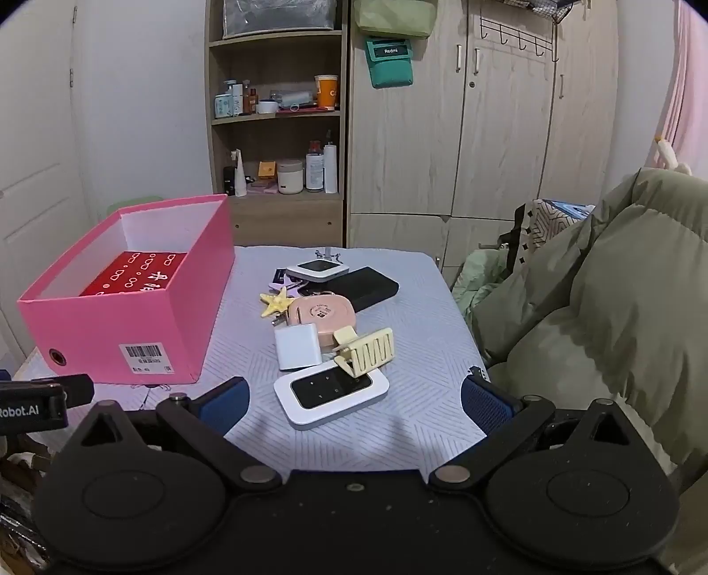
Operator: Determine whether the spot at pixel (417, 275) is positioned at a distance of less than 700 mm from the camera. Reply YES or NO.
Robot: YES
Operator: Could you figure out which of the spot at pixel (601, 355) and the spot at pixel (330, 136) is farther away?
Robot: the spot at pixel (330, 136)
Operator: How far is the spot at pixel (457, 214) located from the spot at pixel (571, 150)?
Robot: approximately 658 mm
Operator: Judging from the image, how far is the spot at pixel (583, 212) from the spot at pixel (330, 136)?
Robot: approximately 1051 mm
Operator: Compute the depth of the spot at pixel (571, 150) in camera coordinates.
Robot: approximately 1107 mm
